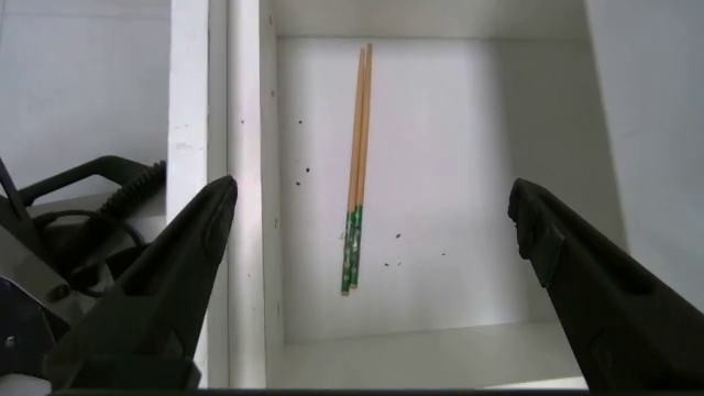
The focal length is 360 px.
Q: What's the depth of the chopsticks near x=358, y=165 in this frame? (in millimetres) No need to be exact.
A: Maybe 342 millimeters.
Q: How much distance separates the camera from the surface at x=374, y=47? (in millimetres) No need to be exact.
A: Around 358 millimeters.
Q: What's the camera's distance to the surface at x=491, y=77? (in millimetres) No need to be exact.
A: Somewhere near 361 millimeters.
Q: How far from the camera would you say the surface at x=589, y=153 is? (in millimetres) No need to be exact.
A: That's 354 millimeters.
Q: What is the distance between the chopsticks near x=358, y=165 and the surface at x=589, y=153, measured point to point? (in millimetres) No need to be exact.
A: I'd say 233 millimeters.
